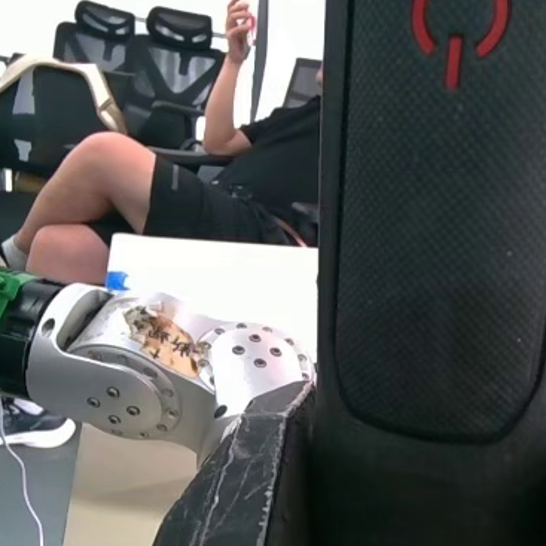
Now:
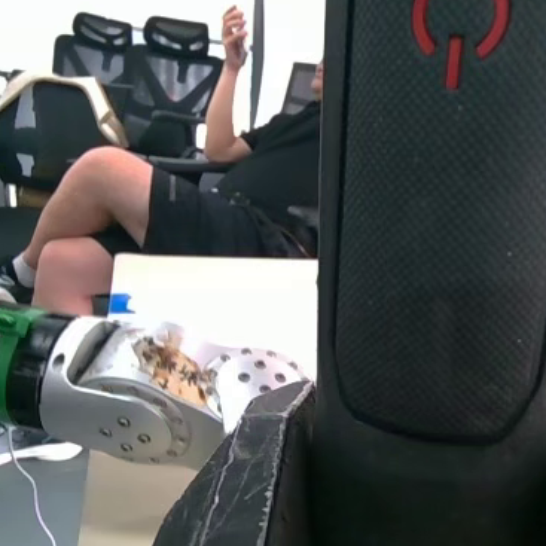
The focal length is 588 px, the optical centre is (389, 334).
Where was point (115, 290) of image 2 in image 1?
[111, 270]
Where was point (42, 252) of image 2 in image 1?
[35, 236]
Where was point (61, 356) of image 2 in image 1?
[51, 321]
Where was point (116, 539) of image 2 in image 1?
[102, 510]
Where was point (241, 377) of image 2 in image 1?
[236, 349]
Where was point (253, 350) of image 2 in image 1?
[249, 325]
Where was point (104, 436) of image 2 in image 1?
[92, 406]
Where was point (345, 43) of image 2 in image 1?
on the gripper
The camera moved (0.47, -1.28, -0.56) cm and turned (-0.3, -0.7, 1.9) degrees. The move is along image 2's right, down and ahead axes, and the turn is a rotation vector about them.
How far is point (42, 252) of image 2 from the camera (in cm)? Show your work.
Same point in image 1: (35, 236)
Lens distortion: too large to triangulate
Estimated depth: about 117.9 cm
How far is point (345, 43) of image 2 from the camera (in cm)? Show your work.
Same point in image 1: it moves with the camera, so can't triangulate
Estimated depth: about 6.0 cm
